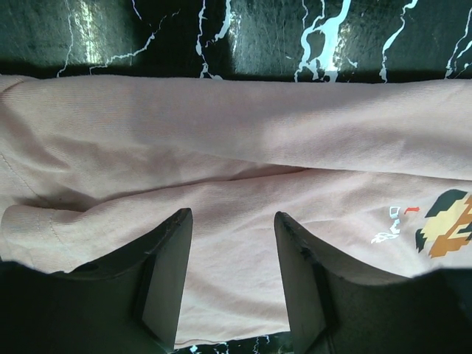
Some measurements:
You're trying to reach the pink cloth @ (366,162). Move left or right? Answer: Right
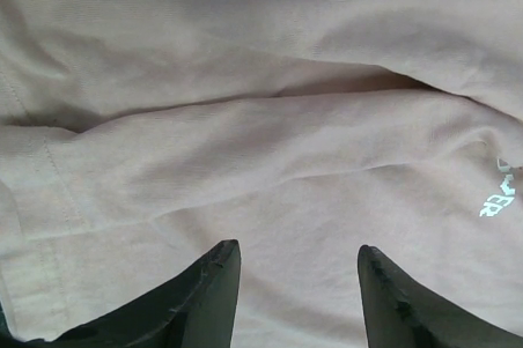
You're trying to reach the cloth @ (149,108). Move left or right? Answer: Left
